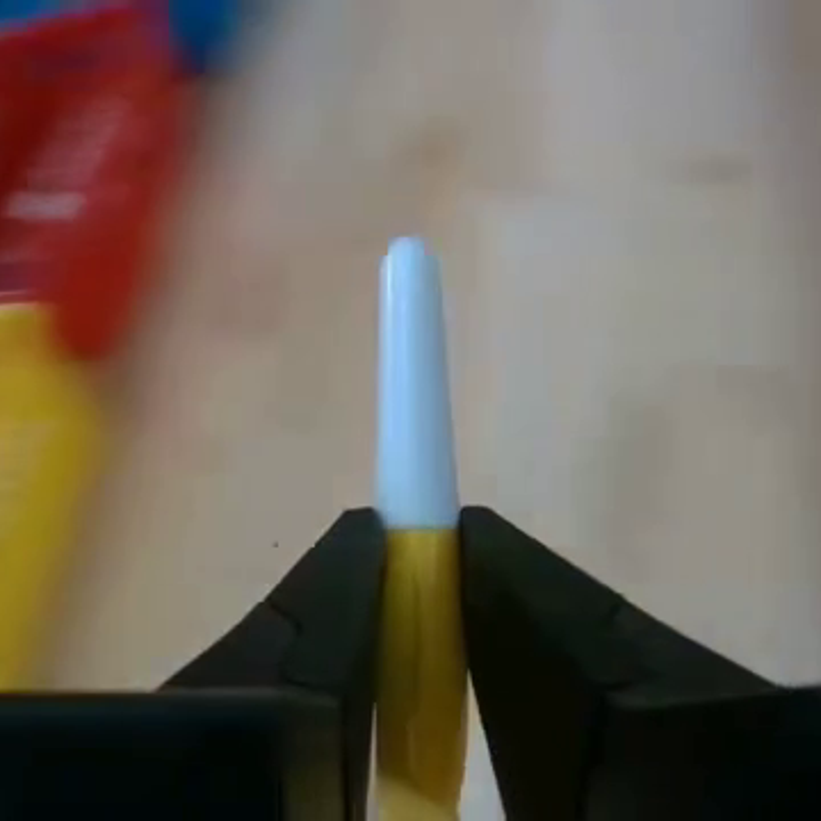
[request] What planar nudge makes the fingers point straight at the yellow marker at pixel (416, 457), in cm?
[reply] 0.2cm left / 1.5cm up.
